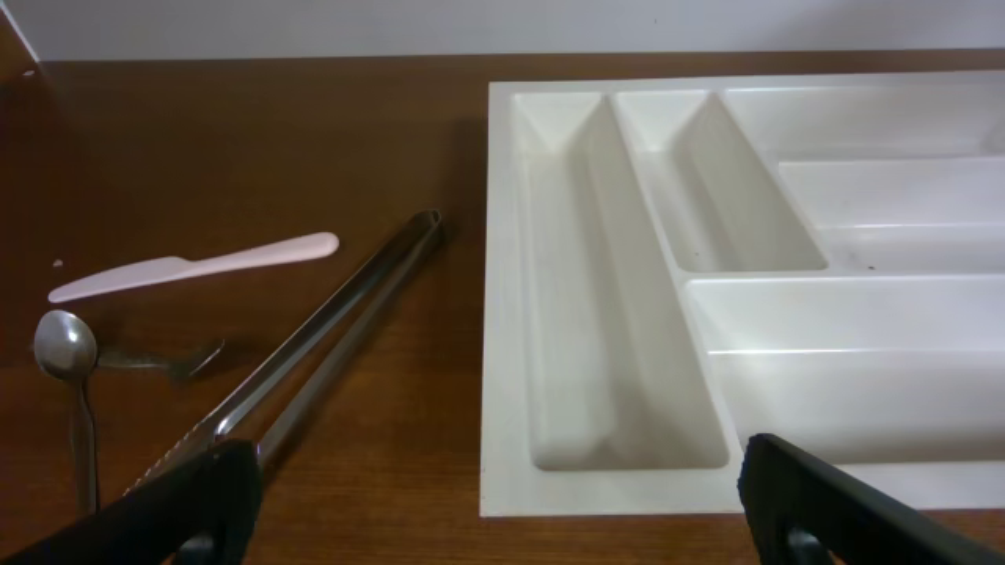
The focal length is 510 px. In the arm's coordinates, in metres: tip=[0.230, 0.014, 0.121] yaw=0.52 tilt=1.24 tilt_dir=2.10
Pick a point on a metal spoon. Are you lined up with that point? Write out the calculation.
Metal spoon: at (65, 338)
Spot straight below the gripper: below the image
Error right in the image ≈ -0.235 m
Error up in the image ≈ 0.123 m
Image right, in the arm's axes = (cos(yaw), sin(yaw)) = (cos(0.52), sin(0.52)) = (0.868, 0.497)
Image up, in the arm's axes = (-sin(yaw), cos(yaw)) = (-0.497, 0.868)
Move = error right × image right + error up × image up = -0.235 × (0.868, 0.497) + 0.123 × (-0.497, 0.868) = (-0.265, -0.010) m
Target = tip + move = (0.230, 0.014) + (-0.265, -0.010) = (-0.035, 0.004) m
Distance to move = √((-0.265)² + (-0.010)²) = 0.265 m
Lined up (within 0.02 m)? 0.265 ≥ 0.02, so no
